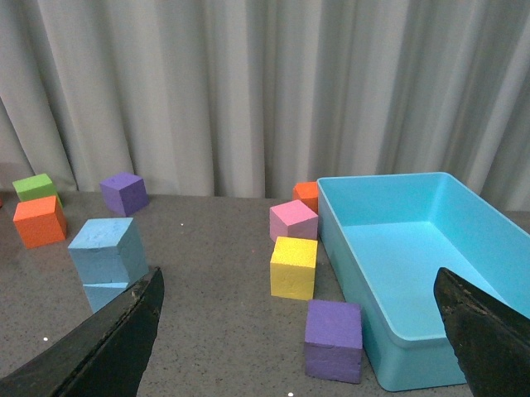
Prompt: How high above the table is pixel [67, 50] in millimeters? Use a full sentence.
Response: Measured up from the table, pixel [67, 50] is at 292 mm.

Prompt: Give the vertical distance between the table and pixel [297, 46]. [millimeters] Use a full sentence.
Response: Pixel [297, 46] is 291 mm above the table.

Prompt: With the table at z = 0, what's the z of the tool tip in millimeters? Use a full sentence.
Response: The fingertips are 275 mm off the table.

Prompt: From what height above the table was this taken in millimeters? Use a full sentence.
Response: The lens's height over the table is 346 mm.

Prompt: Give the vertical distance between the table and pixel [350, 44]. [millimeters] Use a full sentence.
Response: Measured up from the table, pixel [350, 44] is at 291 mm.

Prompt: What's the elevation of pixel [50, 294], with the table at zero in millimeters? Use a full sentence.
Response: Pixel [50, 294] is 0 mm above the table.

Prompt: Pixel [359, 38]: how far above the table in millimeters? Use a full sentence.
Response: Measured up from the table, pixel [359, 38] is at 302 mm.

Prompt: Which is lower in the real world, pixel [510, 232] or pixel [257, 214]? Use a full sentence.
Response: Of pixel [510, 232] and pixel [257, 214], pixel [257, 214] is lower.

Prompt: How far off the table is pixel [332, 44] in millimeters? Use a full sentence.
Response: Relative to the table, the height of pixel [332, 44] is 293 mm.

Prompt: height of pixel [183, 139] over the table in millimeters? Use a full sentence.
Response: Pixel [183, 139] is 129 mm above the table.

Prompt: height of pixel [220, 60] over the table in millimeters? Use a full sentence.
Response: Pixel [220, 60] is 268 mm above the table.

